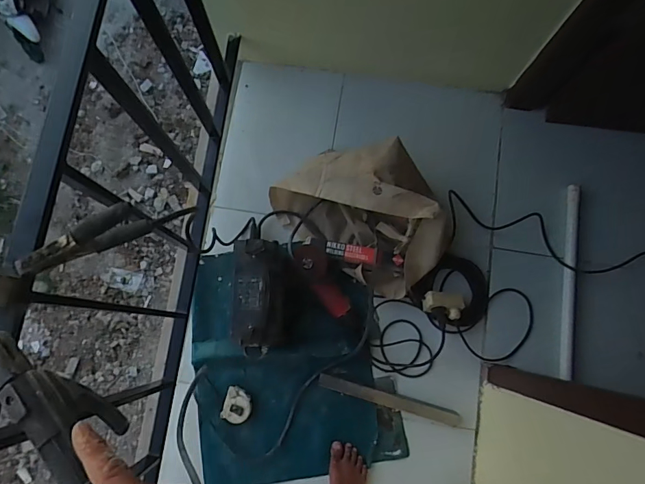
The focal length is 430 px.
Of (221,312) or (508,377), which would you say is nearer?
(508,377)

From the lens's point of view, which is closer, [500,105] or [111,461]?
[111,461]

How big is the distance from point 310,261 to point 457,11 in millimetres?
811

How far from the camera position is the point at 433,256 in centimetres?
110.5

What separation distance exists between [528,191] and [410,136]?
42.3cm

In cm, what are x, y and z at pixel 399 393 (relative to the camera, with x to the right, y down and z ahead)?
(20.8, 40.9, 115.5)

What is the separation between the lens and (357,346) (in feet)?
3.752

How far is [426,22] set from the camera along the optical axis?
127.5 cm

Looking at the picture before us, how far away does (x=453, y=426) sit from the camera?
1.122 metres

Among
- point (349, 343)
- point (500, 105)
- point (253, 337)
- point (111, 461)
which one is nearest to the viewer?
point (111, 461)

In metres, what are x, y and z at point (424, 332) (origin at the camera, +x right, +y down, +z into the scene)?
(0.276, 0.245, 1.157)

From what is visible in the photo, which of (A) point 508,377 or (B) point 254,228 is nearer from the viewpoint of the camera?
(A) point 508,377

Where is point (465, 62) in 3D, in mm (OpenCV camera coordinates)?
(413, -519, 1242)

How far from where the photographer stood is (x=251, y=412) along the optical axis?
3.708 ft

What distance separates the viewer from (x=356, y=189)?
1.069 m

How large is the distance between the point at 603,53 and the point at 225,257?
1133 mm

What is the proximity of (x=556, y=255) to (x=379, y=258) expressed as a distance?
481 mm

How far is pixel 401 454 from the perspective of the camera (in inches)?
44.38

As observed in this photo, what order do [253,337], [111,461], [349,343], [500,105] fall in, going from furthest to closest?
[500,105]
[349,343]
[253,337]
[111,461]

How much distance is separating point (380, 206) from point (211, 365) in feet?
1.997

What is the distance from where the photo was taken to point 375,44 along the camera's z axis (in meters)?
1.399

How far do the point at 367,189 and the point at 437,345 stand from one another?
455 mm

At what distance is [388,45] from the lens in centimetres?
137.9
